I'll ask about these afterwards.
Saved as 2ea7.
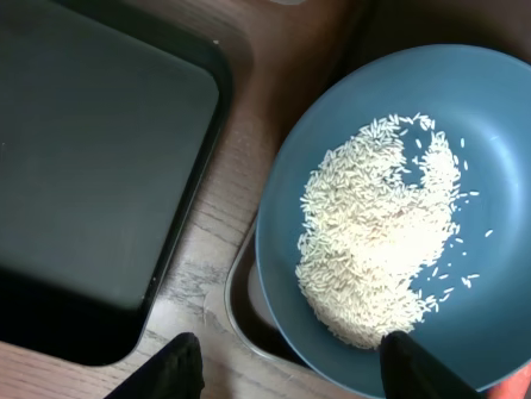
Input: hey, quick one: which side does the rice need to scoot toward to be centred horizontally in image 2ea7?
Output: Left.
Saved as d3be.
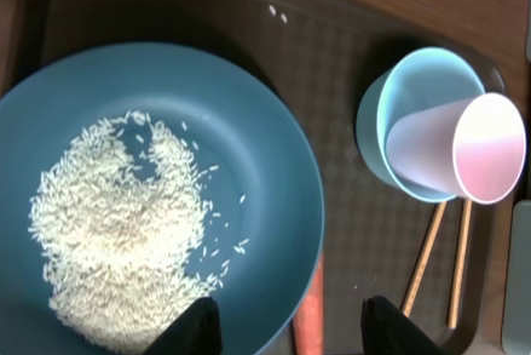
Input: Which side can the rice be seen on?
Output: Left.
